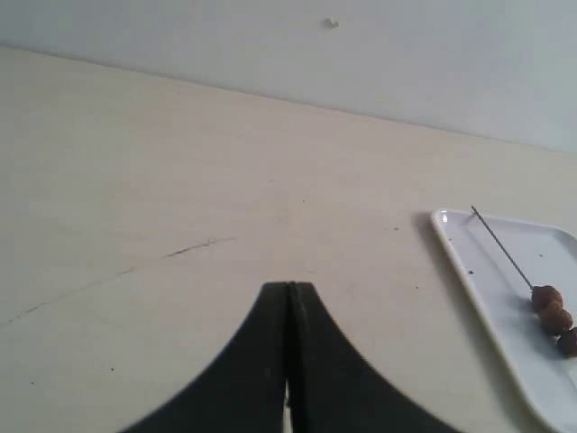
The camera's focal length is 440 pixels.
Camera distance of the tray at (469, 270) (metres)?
0.442

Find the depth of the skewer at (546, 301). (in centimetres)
41.0

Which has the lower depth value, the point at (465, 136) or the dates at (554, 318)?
dates at (554, 318)

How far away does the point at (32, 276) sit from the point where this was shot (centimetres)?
32.3

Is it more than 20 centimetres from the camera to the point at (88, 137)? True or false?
True.

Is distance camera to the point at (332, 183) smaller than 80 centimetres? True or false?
True.

